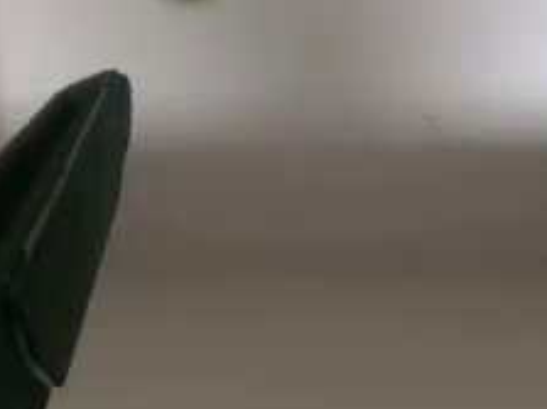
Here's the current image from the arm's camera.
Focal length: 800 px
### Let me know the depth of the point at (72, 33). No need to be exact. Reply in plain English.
The camera sees the point at (72, 33) at a depth of 37 cm.

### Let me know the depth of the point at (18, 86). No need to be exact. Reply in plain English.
The camera sees the point at (18, 86) at a depth of 38 cm.

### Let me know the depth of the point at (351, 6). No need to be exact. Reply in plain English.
The camera sees the point at (351, 6) at a depth of 34 cm.

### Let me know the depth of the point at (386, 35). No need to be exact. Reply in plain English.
The camera sees the point at (386, 35) at a depth of 34 cm.

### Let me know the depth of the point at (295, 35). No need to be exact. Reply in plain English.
The camera sees the point at (295, 35) at a depth of 35 cm.

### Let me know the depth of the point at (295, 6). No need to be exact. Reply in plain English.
The camera sees the point at (295, 6) at a depth of 35 cm.

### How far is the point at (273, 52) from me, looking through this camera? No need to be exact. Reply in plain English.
The estimated depth of the point at (273, 52) from the camera is 36 cm.

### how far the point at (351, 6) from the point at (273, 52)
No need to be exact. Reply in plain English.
The estimated distance from the point at (273, 52) to the point at (351, 6) is 4 cm.

